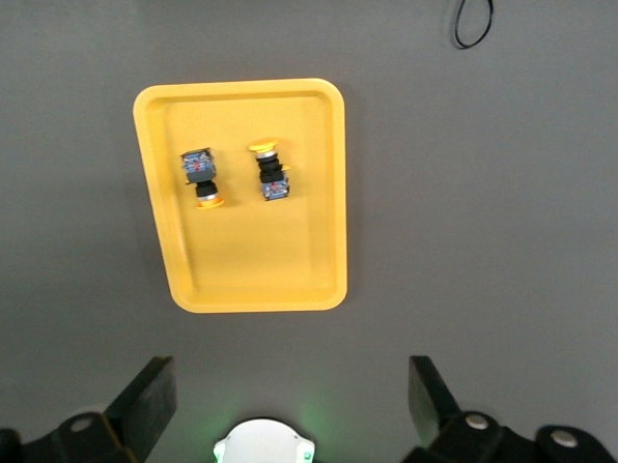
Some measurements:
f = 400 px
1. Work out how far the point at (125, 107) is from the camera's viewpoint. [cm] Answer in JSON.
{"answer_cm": 53.2}
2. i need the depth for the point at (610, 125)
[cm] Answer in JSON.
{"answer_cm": 52.4}
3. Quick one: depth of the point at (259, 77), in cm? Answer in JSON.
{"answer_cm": 51.3}
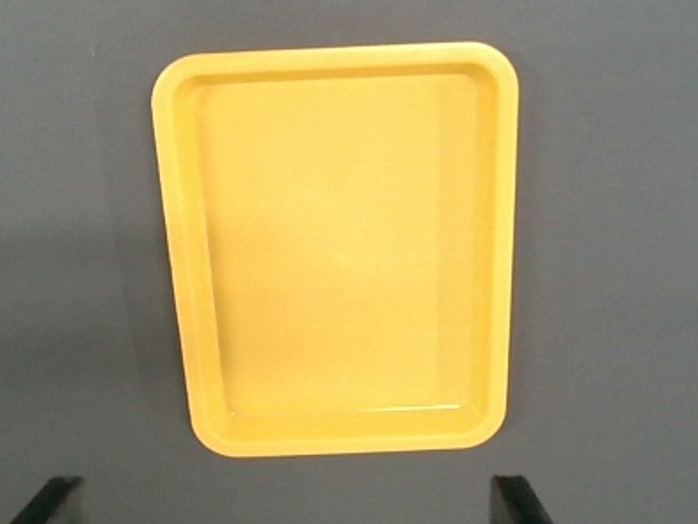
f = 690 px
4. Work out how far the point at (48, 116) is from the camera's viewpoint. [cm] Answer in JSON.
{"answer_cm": 52.3}
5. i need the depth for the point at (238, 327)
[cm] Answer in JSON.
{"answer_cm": 58.1}
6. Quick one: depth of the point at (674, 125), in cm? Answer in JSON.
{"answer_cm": 54.1}
